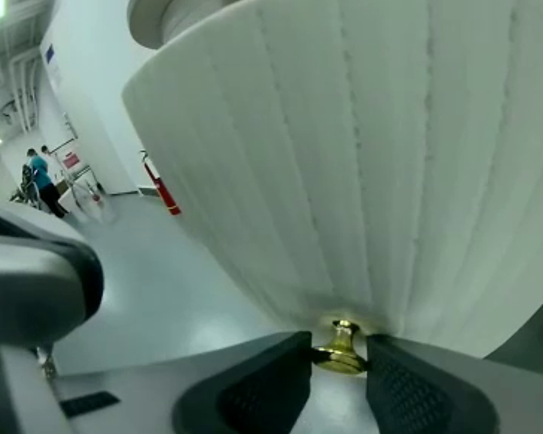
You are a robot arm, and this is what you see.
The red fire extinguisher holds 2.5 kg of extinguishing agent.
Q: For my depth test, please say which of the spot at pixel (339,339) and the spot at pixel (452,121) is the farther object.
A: the spot at pixel (339,339)
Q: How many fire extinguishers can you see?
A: Just one
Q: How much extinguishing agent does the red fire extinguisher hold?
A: 2.5 kg
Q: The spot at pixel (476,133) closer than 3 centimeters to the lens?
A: no
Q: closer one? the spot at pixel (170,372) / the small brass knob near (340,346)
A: the spot at pixel (170,372)
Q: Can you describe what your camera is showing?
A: My two dark gripper fingers are closed around a small shiny brass knob below a large white ribbed surface, with a grey floor, a red fire extinguisher and people in the background.
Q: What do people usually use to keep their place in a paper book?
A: A bookmark
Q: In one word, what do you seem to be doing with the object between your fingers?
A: Gripping
